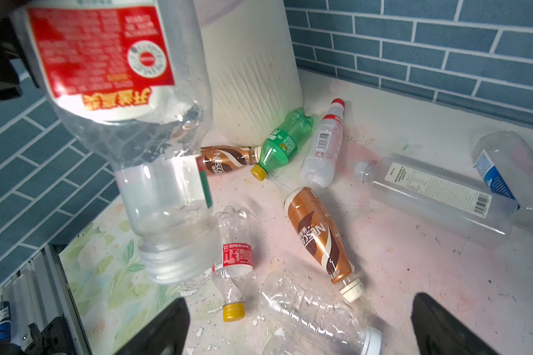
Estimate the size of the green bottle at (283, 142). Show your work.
True size ≈ 15.8 cm
Endpoints: (255, 177), (305, 116)
Apparent size = √((305 − 255)² + (177 − 116)²) = 79 px
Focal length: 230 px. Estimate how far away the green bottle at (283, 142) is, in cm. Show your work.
Distance from the camera = focal length × true size ÷ apparent size = 230 × 15.8 ÷ 79 = 46.0 cm
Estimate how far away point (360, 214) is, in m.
0.384
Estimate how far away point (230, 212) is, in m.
0.391
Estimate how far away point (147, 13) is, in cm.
8.7
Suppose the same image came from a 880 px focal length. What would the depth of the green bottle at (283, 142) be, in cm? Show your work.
Distance from the camera = focal length × true size ÷ apparent size = 880 × 15.8 ÷ 79 = 176.0 cm
